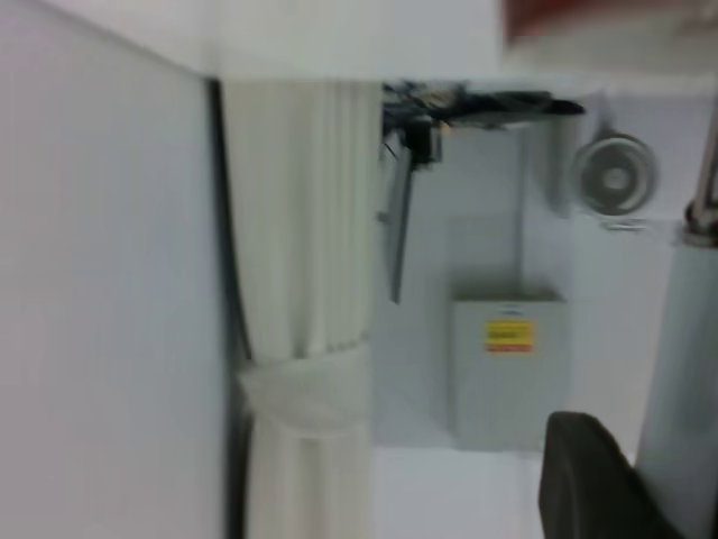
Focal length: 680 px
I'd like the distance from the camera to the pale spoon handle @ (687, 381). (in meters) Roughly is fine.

Estimated at 0.11m.

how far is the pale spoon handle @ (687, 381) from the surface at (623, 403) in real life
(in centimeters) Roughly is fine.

Just about 351cm.

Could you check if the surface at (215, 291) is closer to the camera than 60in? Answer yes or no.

yes

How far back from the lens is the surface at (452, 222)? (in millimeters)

It's 3437mm away.

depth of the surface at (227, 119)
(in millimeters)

833mm.

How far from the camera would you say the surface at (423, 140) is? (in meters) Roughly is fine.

It's roughly 2.44m from the lens.

